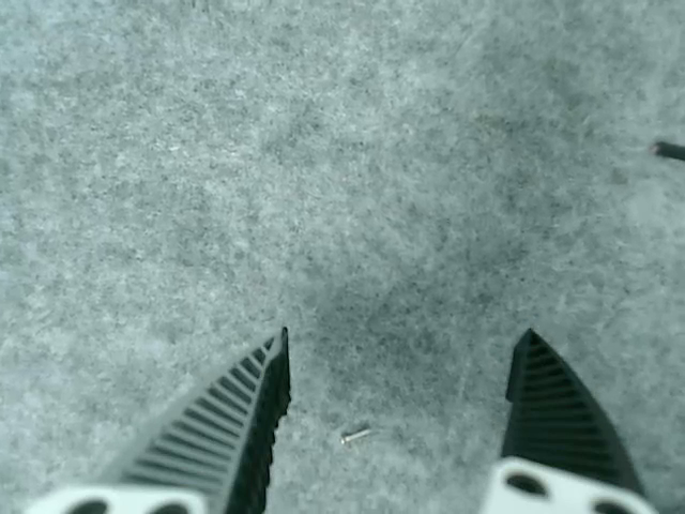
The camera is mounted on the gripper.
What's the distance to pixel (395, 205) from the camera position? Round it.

13 cm

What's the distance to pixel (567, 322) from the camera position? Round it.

14 cm

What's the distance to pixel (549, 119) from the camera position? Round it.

13 cm

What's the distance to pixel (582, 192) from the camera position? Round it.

13 cm

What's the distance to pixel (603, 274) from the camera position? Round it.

14 cm

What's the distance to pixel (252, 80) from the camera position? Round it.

12 cm

